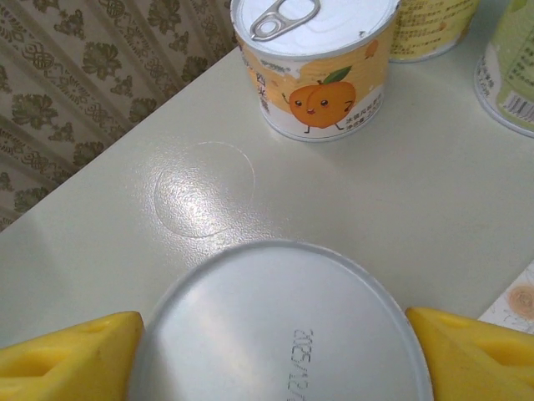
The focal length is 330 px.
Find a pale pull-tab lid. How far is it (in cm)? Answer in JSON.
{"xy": [271, 24], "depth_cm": 14.1}
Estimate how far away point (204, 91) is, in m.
0.214
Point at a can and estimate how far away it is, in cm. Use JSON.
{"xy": [318, 74], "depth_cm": 13.6}
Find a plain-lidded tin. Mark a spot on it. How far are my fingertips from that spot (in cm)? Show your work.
Where the fingertips would meet: pixel (273, 324), depth ≈ 9.3 cm
Plain-lidded tin: pixel (277, 319), depth ≈ 8.4 cm
Ahead = object depth - fingertip depth = 8.4 - 9.3 = -0.9 cm
Right of the fingertips ≈ 0.1 cm
Down from the fingertips ≈ -0.5 cm
Straight-line distance = sqrt(ahead^2 + right^2 + down^2) = sqrt((-0.9)^2 + 0.1^2 + (-0.5)^2) = 1.0 cm
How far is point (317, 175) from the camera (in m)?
0.174
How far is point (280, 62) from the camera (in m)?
0.134
